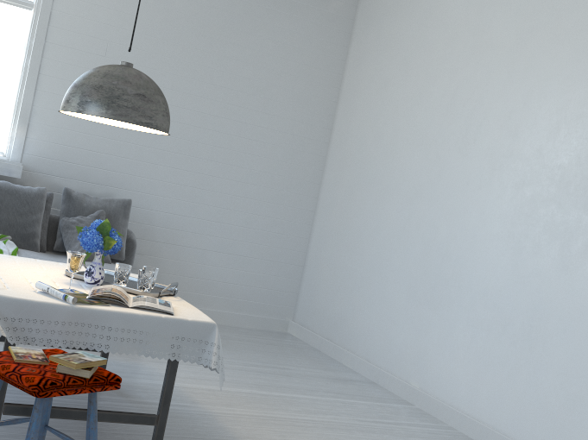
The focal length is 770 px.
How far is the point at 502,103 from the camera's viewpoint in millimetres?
5805

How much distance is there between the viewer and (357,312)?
23.2 feet

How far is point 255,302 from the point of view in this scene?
7967 millimetres

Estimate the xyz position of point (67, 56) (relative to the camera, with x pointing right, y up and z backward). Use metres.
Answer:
(-2.08, 1.50, -6.87)

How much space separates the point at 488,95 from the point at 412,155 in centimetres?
98

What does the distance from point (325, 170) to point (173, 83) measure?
185 cm

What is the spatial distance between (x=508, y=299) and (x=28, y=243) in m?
3.78

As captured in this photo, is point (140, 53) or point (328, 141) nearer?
point (140, 53)

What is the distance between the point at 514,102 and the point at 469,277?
4.36 feet

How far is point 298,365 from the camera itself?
21.7 ft

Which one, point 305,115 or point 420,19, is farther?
point 305,115

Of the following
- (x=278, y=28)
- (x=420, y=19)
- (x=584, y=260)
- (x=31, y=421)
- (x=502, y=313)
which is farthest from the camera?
(x=278, y=28)

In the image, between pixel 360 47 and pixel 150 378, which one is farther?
pixel 360 47

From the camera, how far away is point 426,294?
622cm

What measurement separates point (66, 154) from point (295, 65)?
251 cm

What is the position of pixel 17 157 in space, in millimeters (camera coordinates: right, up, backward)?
(-2499, 565, -6769)

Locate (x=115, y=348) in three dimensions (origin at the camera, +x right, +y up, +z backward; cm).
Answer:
(-81, -59, -346)

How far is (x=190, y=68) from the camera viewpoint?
291 inches

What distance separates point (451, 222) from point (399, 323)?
3.25 ft

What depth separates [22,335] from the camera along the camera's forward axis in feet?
10.9

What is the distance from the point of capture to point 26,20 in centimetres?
675

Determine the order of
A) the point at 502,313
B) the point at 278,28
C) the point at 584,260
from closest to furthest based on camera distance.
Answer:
the point at 584,260 → the point at 502,313 → the point at 278,28

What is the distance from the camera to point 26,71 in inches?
266
